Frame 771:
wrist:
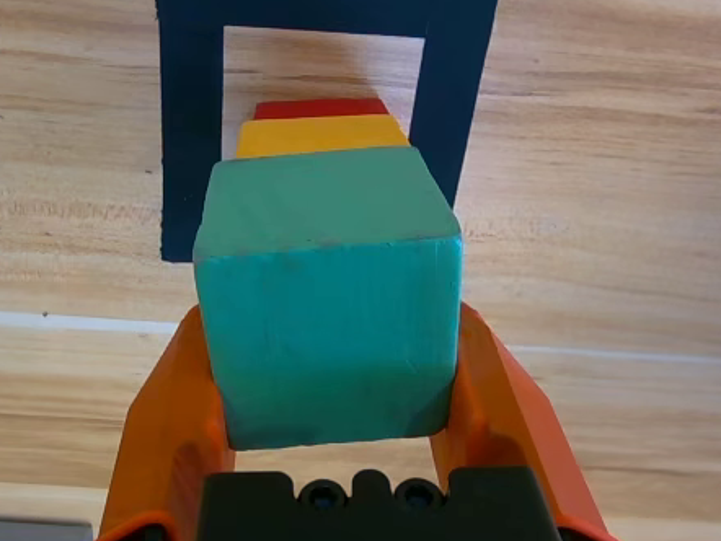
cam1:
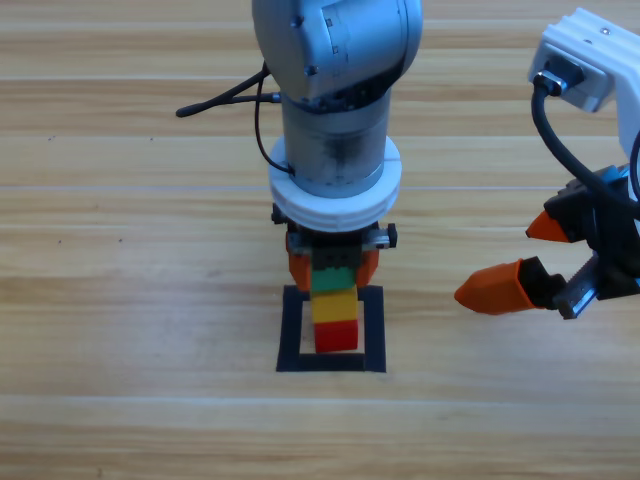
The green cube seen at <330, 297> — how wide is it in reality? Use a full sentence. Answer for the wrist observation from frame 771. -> Width-wise, the green cube seen at <330, 297> comes in at 0.040 m.
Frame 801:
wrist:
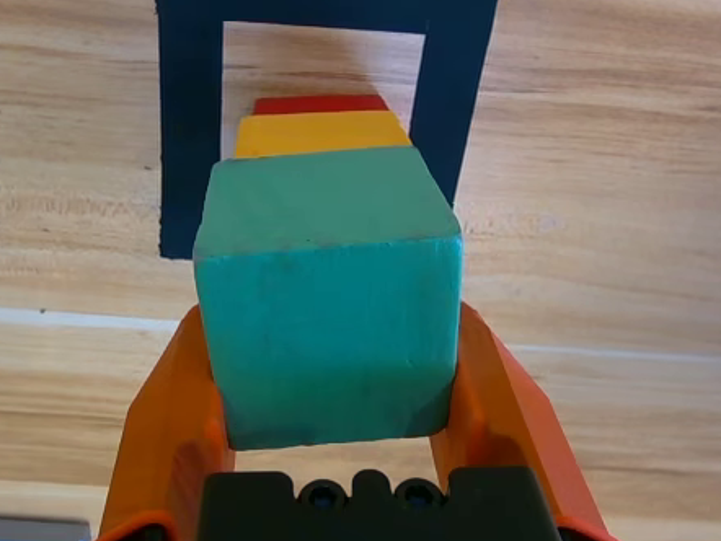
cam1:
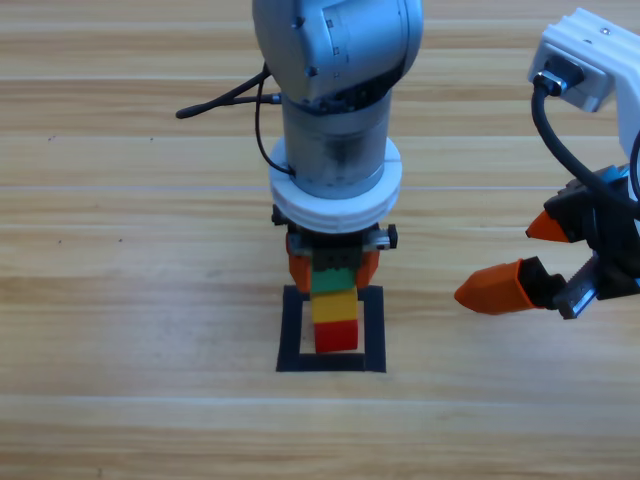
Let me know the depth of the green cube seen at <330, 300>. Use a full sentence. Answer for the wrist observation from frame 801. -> Judging by eye, the green cube seen at <330, 300> is 0.100 m from the camera.
